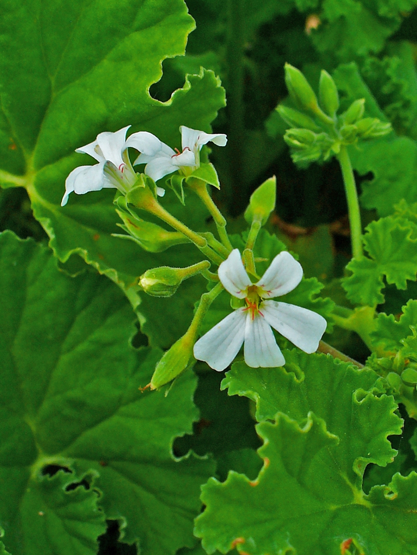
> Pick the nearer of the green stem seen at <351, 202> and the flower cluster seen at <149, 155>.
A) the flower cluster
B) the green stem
A)
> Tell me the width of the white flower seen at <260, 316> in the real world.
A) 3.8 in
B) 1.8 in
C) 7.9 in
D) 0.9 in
D)
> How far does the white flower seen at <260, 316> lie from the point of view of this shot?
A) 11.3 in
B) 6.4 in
B)
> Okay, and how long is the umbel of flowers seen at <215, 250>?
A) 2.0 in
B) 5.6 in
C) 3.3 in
A)
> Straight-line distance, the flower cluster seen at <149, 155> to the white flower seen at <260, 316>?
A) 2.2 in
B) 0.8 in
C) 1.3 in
C)
